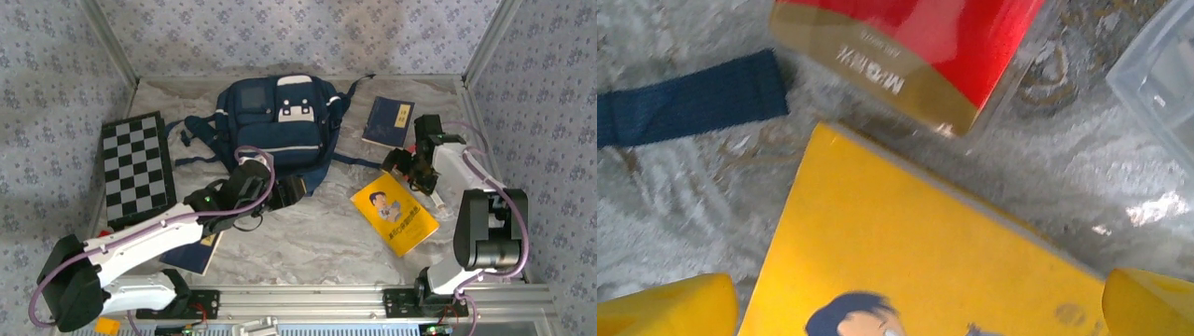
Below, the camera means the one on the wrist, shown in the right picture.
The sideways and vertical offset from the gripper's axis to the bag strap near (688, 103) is 0.088 meters to the left and 0.023 meters up.
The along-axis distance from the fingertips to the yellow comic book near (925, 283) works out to 0.036 meters.
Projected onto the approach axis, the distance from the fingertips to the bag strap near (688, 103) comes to 0.070 meters.
